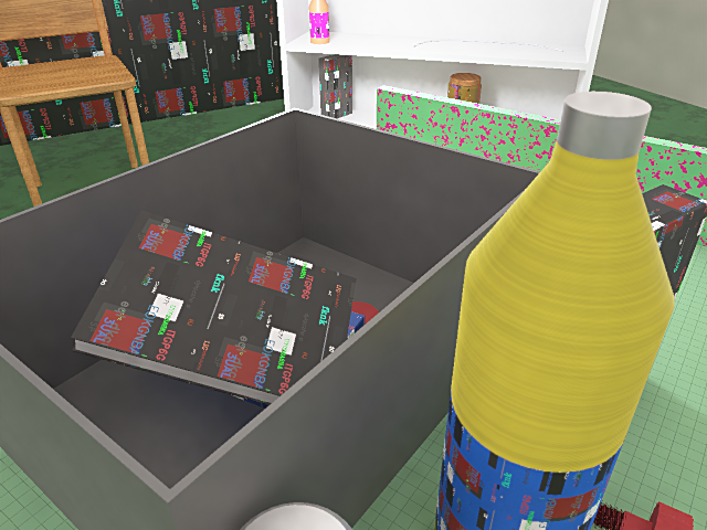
The depth of the bolt located at (632,522) is 371 mm.
In this image, the depth of the book located at (214,311) is roughly 409 mm.
Looking through the camera, the spot at pixel (626,438) is about 468 mm away.
The range from the camera to the spot at pixel (276,263) is 455 mm.
The segment joining the bolt located at (632,522) and the bottle located at (556,332) has a length of 230 mm.
Behind the bottle located at (556,332), at a greater camera distance, sits the spot at pixel (304,147), by 441 mm.
Between the spot at pixel (4,199) and the spot at pixel (350,240), the greater distance from the camera belongs to the spot at pixel (4,199).
